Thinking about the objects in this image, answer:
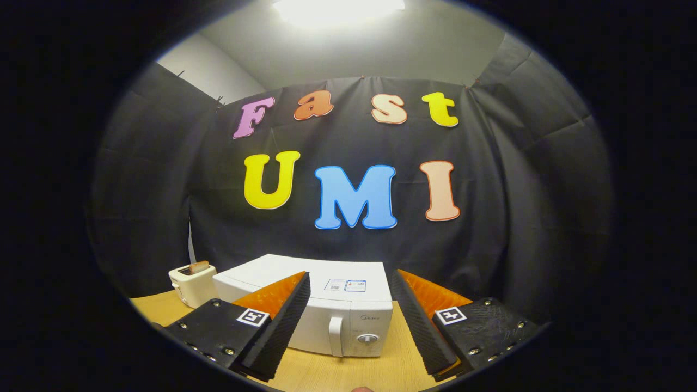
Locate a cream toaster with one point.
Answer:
(191, 283)

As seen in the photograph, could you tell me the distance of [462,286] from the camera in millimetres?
586

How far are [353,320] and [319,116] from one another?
938 millimetres

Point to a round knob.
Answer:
[368,338]

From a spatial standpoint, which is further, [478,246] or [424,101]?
[424,101]

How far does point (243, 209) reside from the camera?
0.762 metres

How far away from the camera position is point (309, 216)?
73.5 centimetres

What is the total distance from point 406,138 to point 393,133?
0.216 feet

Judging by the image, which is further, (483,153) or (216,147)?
(216,147)

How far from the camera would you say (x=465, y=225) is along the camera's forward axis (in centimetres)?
64.0

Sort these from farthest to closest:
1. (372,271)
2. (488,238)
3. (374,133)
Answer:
(374,133)
(488,238)
(372,271)

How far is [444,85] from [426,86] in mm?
144

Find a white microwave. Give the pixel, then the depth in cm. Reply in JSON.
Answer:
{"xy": [332, 305], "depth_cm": 24.7}

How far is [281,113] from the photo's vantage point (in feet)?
2.751

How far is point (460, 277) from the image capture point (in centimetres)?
60.1

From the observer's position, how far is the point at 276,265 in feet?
1.378

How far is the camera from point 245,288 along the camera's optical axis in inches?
10.37

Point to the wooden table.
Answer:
[348,373]

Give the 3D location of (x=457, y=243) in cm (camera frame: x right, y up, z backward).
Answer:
(43.5, -19.2, -63.8)

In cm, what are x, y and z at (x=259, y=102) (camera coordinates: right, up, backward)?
(-61.4, 75.3, -87.0)

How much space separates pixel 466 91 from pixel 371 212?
1.021 m
